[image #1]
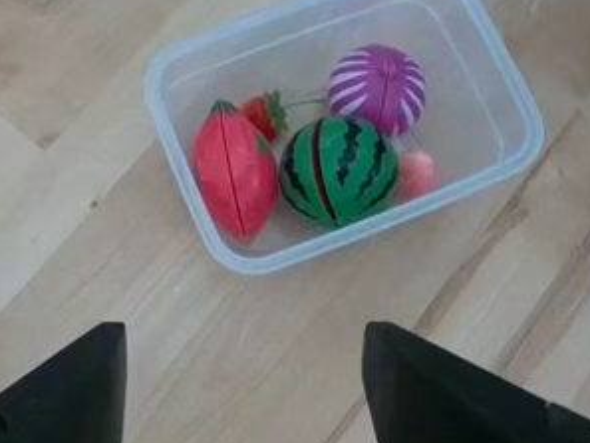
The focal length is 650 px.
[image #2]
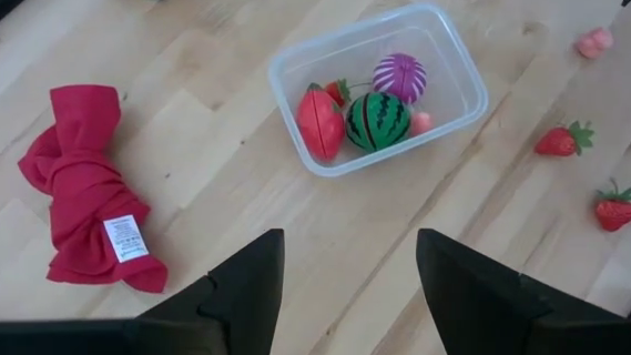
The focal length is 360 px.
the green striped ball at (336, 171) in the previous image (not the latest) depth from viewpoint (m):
0.334
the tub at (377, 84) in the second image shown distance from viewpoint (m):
0.369
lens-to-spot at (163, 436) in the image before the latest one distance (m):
0.346
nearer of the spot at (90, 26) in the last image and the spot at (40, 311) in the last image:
spot at (40, 311) in the last image
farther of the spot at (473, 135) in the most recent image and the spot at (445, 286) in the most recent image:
spot at (473, 135) in the most recent image
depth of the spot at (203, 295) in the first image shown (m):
0.368
